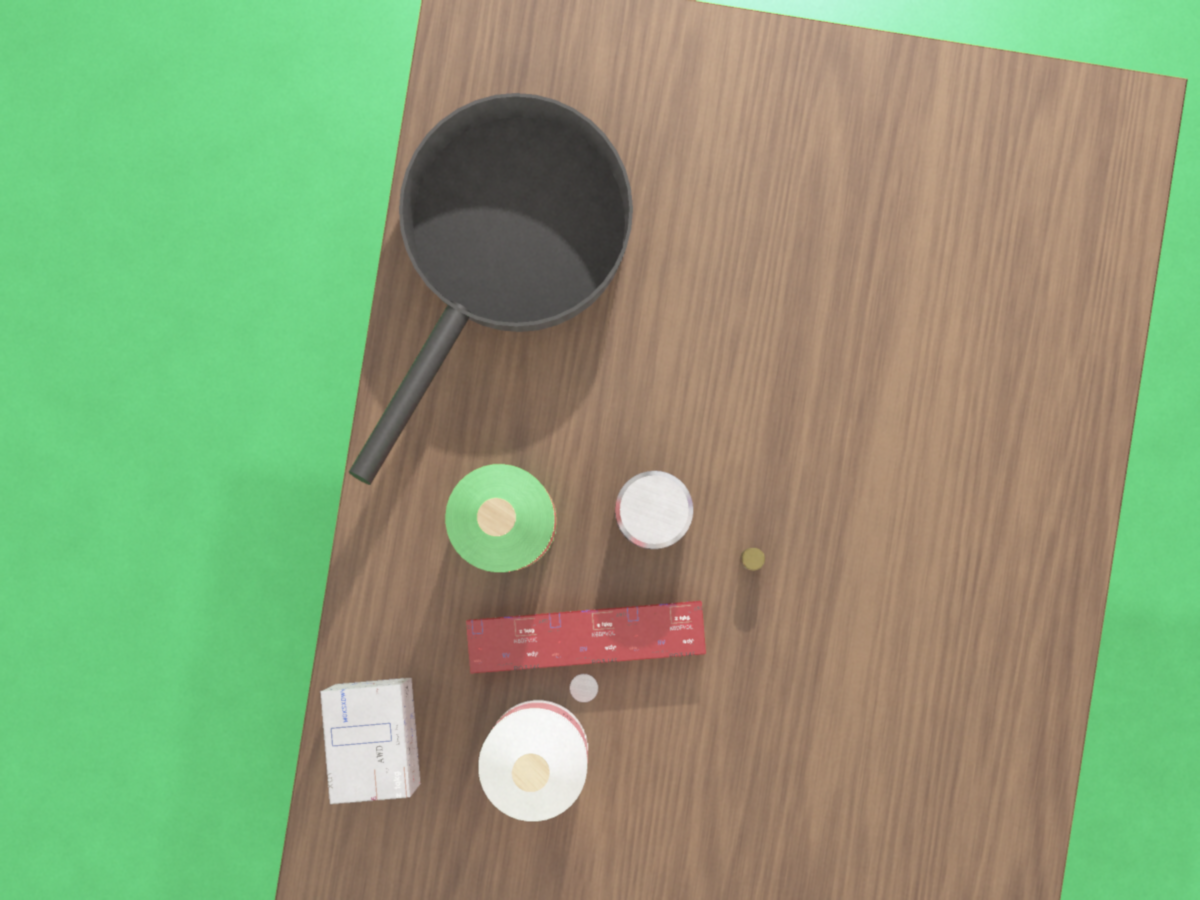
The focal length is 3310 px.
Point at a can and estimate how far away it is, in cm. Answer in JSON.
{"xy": [653, 510], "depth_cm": 280.8}
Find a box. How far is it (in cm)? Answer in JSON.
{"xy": [370, 740], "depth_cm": 276.3}
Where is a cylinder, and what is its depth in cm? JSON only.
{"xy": [752, 559], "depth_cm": 287.7}
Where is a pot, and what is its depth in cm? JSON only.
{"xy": [505, 230], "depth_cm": 293.4}
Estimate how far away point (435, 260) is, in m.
2.933
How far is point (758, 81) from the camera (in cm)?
294.2
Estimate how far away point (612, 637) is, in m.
2.886
